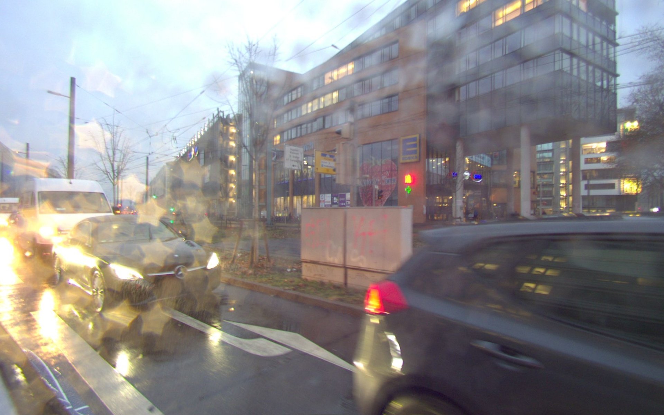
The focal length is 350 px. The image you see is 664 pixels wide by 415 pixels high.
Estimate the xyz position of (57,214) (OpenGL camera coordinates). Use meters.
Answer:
(-7.47, -0.21, -9.58)

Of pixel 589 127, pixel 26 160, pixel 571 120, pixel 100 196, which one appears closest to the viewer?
pixel 100 196

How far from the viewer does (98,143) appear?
54.6 feet

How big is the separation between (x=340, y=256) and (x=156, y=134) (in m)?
23.7

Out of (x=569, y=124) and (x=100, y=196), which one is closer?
(x=100, y=196)

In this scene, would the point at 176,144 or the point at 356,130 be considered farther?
the point at 176,144

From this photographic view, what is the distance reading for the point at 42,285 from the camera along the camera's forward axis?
277 inches

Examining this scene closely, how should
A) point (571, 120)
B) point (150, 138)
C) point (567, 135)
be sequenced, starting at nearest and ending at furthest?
point (150, 138)
point (571, 120)
point (567, 135)

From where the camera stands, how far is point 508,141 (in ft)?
132

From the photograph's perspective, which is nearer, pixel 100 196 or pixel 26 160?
pixel 100 196

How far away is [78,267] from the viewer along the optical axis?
213 inches

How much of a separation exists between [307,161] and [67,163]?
18650mm

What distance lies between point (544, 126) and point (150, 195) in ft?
162

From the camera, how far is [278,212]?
62252 millimetres

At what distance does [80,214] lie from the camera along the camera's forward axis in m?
10.0

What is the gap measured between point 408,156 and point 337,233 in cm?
3525

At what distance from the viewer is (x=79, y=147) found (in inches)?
866

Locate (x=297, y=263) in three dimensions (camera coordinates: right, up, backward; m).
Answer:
(-0.92, -1.73, -10.66)

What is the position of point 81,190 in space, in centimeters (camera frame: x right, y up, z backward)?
(-772, 49, -1086)

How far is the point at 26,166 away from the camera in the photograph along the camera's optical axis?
42.6m

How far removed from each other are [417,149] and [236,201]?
48.8 meters

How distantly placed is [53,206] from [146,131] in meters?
15.7

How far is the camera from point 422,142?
1538 inches
